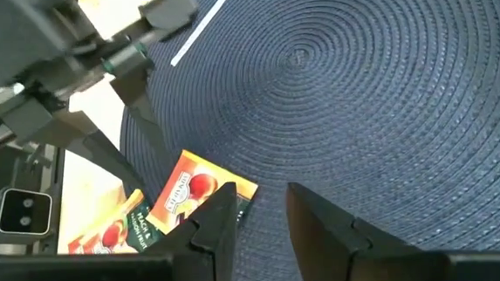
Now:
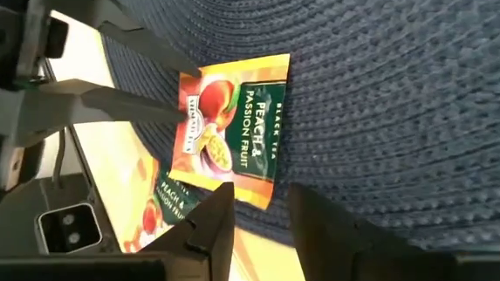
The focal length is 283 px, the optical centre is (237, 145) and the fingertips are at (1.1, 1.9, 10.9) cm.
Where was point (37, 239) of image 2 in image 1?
out of view
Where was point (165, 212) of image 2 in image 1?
[130, 235]
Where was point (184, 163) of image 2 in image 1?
[162, 214]
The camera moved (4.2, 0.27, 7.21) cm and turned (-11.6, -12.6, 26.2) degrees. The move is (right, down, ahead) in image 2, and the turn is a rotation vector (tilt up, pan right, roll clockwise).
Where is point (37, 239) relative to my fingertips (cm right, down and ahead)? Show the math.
In image 1: out of view, so can't triangulate
Estimated depth: about 23.1 cm
Right of the camera: about -16.6 cm
Down from the camera: about 7.8 cm
Offset = (right, down, depth) - fingertips = (-16.6, 7.8, 23.1) - (1.1, 1.9, 10.9) = (-17.7, 5.9, 12.2) cm
Would closing now pinch that exact spot? no
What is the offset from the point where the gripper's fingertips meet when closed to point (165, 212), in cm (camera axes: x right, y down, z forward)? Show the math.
In image 1: (130, 235)
Lens distortion: small
With the camera's turn undone = (130, 235) rotated by (11.6, 12.6, -26.2) degrees = (231, 195)
Disparity in x = 231 - 165 = 66 px
Pixels from centre = 231 - 237 = -6 px
Depth = (focal length * move right - pixels from centre * move ahead) / disparity = (283 * 4.2 - (-6) * 7.21) / 66 = (1188.6 - (-43.26)) / 66 = 1231.86 / 66 = 18.7 cm
Right of the camera = (x - centre x) * depth / focal length = (165 - 237) * 18.7 / 283 = -4.8 cm
Down from the camera = (y - centre y) * depth / focal length = (212 - 145) * 18.7 / 283 = 4.4 cm
Offset = (right, down, depth) - fingertips = (-4.8, 4.4, 18.7) - (1.1, 1.9, 10.9) = (-5.9, 2.5, 7.8) cm
Would closing now pinch that exact spot? no
